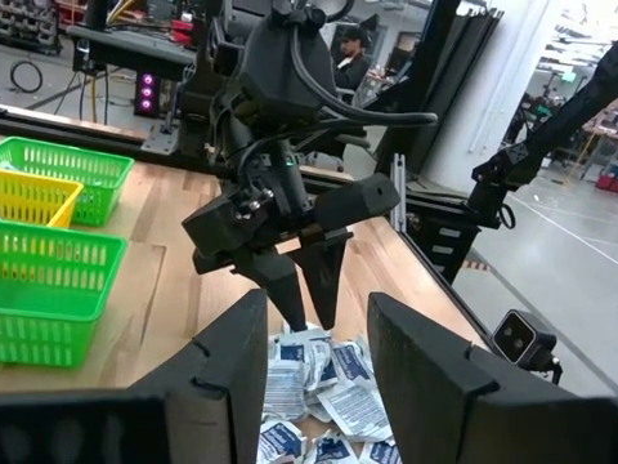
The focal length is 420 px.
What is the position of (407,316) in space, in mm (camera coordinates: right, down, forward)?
(21, 18, 91)

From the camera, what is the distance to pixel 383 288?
605 millimetres

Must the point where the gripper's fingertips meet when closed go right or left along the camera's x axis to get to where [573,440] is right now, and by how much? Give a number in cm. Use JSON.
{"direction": "right", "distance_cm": 2.3}

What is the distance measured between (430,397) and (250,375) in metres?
0.03

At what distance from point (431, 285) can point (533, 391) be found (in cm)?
61.1

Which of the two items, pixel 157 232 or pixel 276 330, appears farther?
pixel 157 232

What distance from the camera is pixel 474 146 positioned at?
12.832 ft

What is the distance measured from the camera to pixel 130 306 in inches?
17.24

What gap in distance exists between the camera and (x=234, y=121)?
30.3 centimetres

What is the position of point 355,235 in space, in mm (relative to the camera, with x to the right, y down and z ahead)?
(83, 6, 757)

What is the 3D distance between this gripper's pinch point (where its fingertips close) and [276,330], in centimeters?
35.5

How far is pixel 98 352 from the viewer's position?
0.37 metres

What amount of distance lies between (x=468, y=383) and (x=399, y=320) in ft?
0.09

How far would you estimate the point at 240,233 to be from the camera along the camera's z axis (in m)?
0.31

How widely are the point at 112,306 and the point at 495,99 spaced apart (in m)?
3.98

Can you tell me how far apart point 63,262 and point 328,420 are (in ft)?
1.00

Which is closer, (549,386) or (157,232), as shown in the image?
(549,386)

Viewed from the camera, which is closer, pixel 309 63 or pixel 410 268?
pixel 309 63

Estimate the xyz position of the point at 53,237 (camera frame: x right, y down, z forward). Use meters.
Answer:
(-0.258, 0.006, 0.403)

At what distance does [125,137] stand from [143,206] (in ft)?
1.05

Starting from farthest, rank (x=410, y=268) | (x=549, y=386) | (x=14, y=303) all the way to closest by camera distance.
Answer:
(x=410, y=268) > (x=14, y=303) > (x=549, y=386)

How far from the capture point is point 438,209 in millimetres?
945

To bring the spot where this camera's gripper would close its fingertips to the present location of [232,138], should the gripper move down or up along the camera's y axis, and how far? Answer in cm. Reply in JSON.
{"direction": "up", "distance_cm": 8.8}

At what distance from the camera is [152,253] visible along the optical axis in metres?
0.54

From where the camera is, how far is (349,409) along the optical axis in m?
0.36

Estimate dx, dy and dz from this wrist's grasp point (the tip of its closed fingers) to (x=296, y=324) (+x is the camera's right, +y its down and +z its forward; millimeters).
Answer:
(-15, 58, 243)

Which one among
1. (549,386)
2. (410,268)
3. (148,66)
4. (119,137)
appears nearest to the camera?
(549,386)
